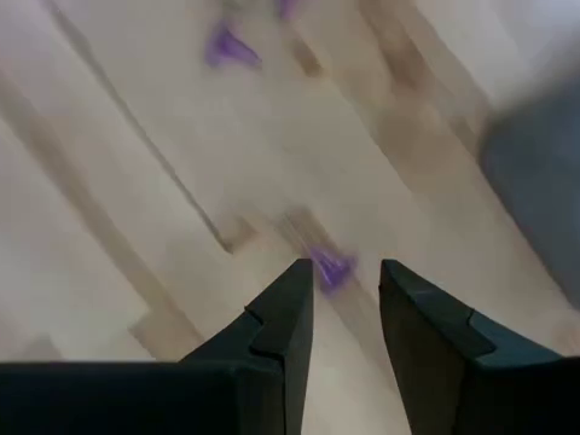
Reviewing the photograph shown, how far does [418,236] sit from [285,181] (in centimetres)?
6.9

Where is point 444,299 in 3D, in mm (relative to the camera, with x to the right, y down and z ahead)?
(32, 17, 79)

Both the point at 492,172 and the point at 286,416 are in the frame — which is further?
the point at 492,172

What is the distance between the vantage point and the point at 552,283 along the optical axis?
0.188 meters

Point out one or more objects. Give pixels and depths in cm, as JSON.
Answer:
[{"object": "purple trinket", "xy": [331, 268], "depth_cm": 18.6}]

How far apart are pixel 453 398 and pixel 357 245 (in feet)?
0.408

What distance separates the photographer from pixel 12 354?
0.605 feet

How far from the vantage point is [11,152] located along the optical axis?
0.599 feet

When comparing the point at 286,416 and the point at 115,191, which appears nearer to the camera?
the point at 286,416

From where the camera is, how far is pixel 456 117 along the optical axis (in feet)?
0.609

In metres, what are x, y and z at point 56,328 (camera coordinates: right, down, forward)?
(-0.106, 0.050, 0.184)

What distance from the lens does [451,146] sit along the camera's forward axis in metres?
0.186

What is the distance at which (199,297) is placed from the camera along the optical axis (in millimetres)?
185

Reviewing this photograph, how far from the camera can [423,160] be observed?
186mm

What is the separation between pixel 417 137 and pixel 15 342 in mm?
208

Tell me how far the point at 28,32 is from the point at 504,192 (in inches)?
9.11

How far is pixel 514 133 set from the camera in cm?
18.4
